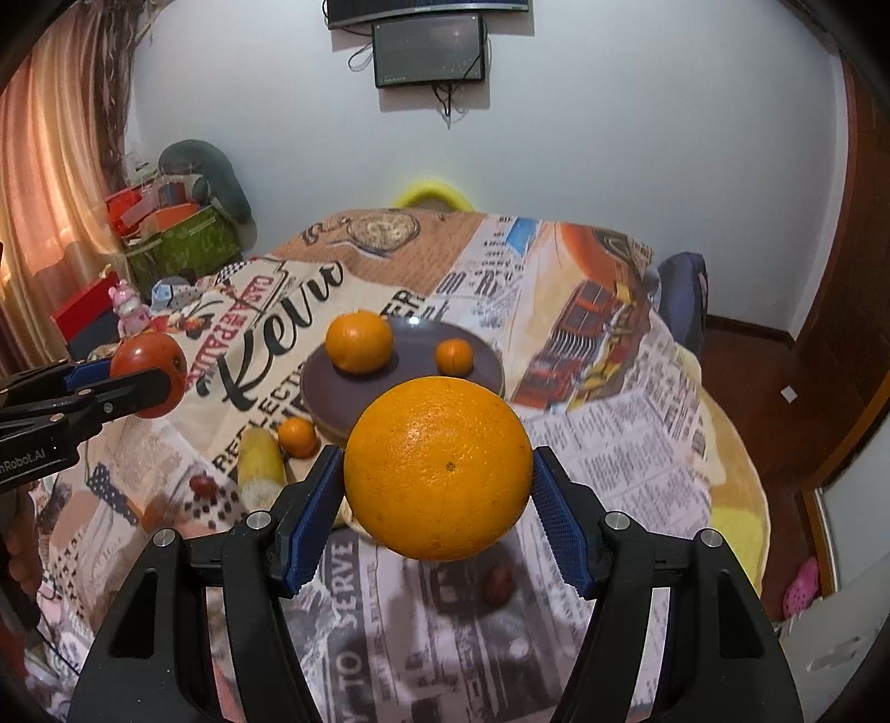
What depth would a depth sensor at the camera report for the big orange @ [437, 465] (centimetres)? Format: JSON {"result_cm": 9.4}
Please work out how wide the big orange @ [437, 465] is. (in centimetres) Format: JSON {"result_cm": 6.0}
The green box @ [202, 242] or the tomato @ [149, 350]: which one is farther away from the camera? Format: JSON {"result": "green box"}
